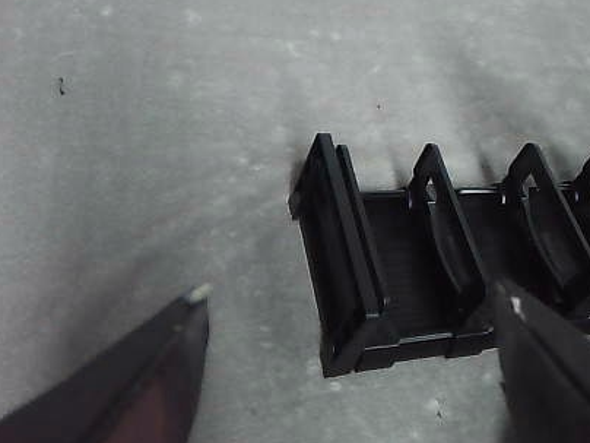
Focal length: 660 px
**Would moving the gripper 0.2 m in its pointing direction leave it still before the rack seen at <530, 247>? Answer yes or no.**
yes

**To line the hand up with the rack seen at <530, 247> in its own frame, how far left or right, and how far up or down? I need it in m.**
right: 0.124 m / down: 0.159 m

